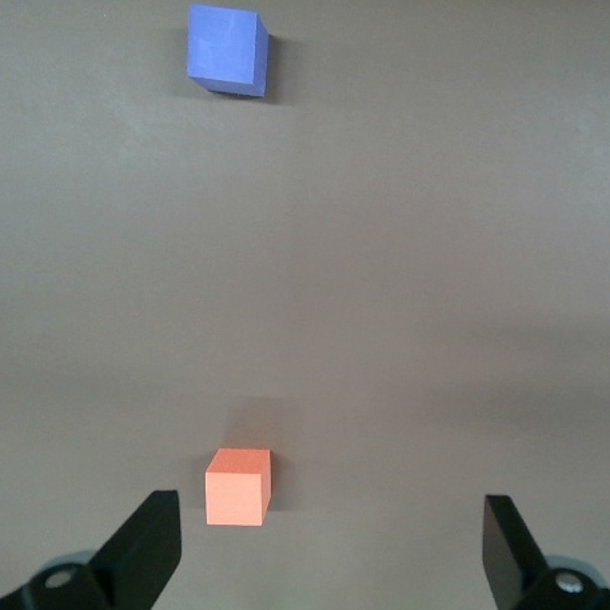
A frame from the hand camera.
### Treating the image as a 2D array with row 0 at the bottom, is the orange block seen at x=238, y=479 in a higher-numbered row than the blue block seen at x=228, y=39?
no

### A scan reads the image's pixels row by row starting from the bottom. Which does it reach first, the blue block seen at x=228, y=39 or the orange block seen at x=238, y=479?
the orange block

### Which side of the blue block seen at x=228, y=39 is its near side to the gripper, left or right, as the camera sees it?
right

